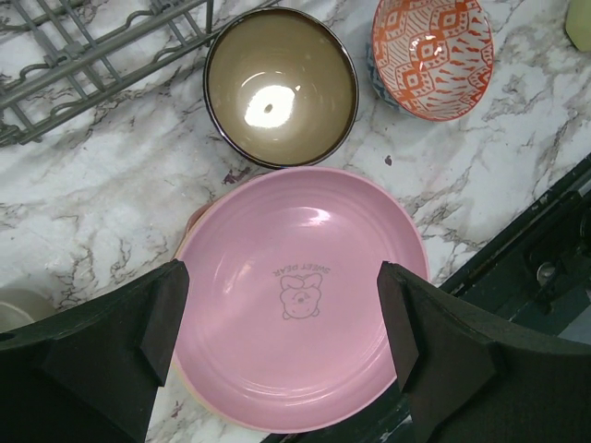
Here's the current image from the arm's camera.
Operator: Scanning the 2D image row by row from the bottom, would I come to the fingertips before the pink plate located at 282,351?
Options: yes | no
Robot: no
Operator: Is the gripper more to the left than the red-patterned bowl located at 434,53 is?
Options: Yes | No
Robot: Yes
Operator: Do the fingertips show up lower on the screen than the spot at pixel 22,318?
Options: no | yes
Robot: no
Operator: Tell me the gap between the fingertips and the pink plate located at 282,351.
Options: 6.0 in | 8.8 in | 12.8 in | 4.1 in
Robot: 6.0 in
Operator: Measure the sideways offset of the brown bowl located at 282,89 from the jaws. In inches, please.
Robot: 0.3 in left
